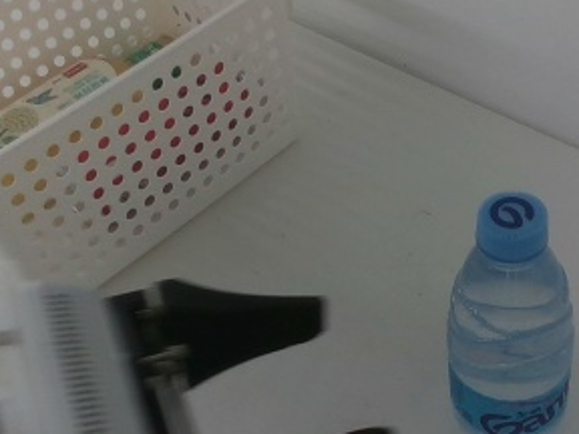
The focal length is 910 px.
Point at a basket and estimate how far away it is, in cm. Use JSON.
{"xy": [59, 209], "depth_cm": 55.0}
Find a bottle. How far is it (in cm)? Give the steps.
Pixel: (509, 300)
Endpoints: (449, 322), (571, 322)
Size in the image = 571 - 449 = 122 px
Actual size ~ 6.0 cm
Depth = focal length * actual size / size in the image = 910 * 6.0 / 122 = 44.8 cm
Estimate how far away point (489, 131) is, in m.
0.696
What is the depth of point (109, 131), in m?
0.543
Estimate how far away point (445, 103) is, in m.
0.721
